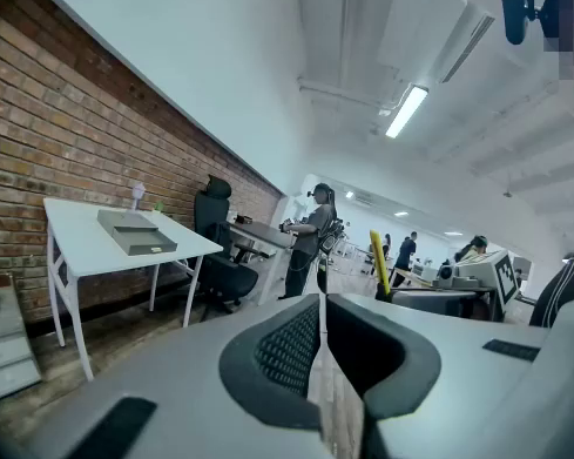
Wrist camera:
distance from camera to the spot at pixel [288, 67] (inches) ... 58.4
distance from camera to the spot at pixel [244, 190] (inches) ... 86.9
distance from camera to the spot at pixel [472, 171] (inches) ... 95.5
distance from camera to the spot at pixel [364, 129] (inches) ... 105.0
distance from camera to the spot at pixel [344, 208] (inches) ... 169.4
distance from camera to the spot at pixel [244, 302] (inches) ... 74.1
